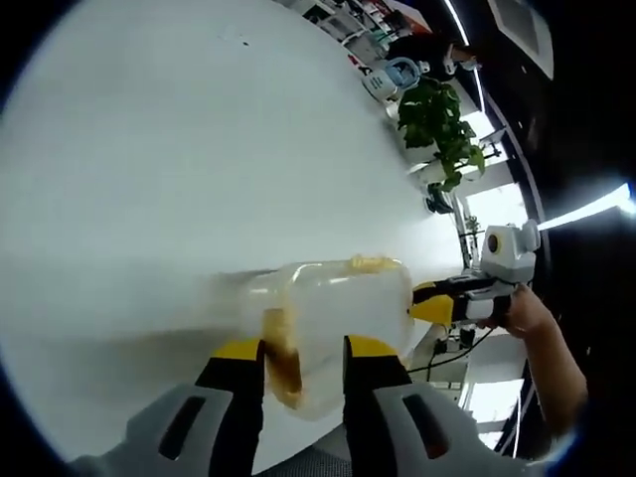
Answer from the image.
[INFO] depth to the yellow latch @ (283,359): 10.2 cm
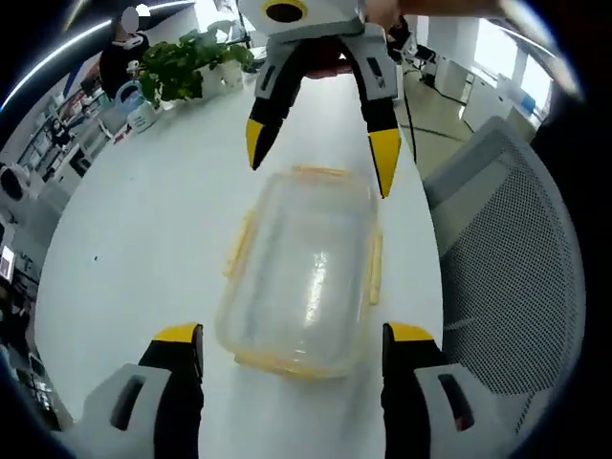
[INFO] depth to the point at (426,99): 196.3 cm
